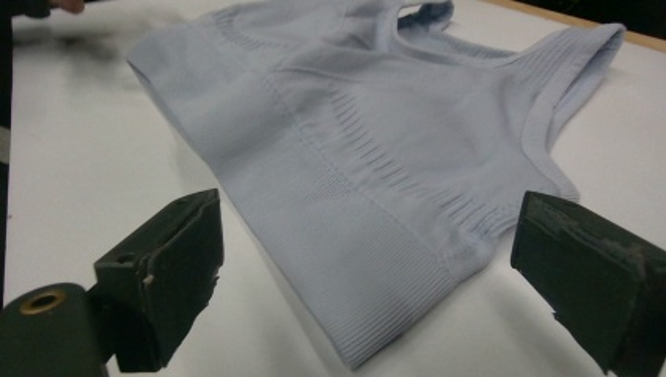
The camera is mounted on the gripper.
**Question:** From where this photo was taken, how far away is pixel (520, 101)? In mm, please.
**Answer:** 236 mm

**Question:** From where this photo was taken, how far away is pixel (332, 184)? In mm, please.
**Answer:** 182 mm

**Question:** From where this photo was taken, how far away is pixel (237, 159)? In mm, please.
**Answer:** 194 mm

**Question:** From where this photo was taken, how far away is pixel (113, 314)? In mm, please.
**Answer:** 61 mm

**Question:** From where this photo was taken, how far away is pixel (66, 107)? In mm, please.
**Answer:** 267 mm

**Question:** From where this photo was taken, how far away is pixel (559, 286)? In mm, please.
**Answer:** 76 mm

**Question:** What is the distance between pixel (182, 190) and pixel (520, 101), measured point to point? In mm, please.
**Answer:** 229 mm

